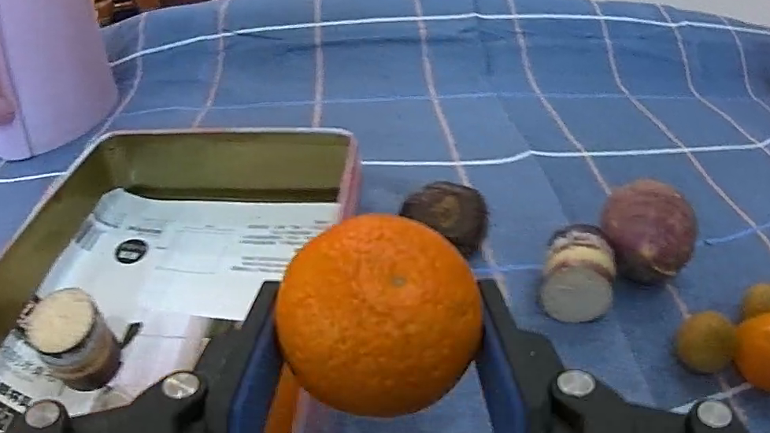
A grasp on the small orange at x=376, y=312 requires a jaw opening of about 4.3 cm.
